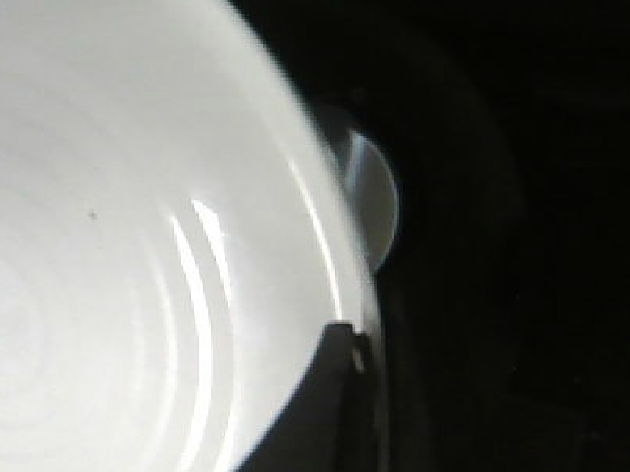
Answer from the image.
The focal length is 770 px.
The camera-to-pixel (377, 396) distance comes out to 10.0 cm.
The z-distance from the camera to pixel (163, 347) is 13.3 cm.
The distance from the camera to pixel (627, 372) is 15.9 cm.
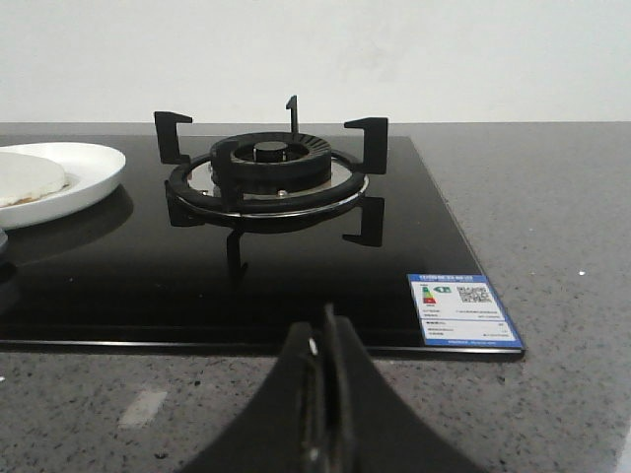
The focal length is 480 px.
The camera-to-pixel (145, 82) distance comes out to 69.1 cm.
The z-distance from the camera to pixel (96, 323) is 25.3 cm.
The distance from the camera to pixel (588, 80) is 66.6 cm.
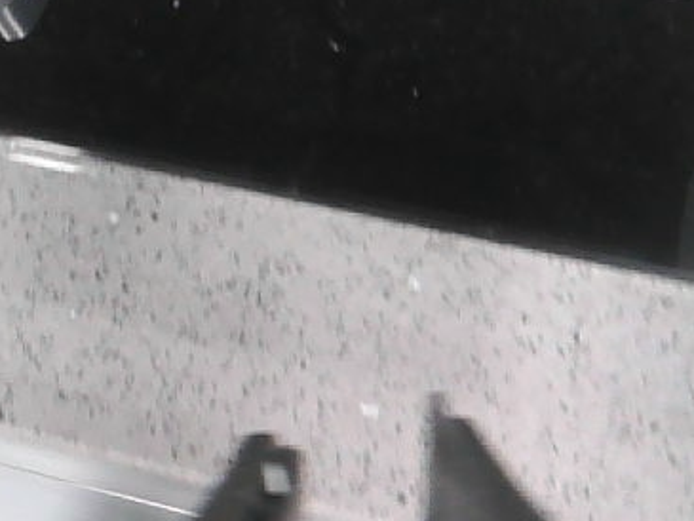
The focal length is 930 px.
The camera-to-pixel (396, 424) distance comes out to 25.4 cm.
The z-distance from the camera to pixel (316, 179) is 27.5 cm.
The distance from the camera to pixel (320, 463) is 25.1 cm.
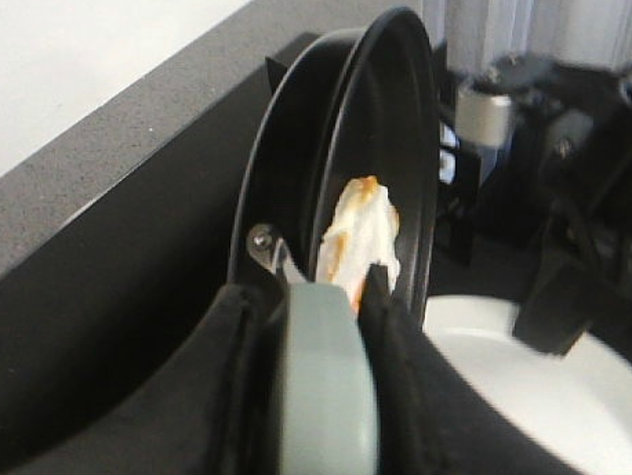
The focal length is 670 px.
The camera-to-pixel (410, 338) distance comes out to 10.1 cm.
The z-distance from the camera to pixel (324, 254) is 21.5 cm.
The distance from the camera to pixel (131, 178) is 58.2 cm.
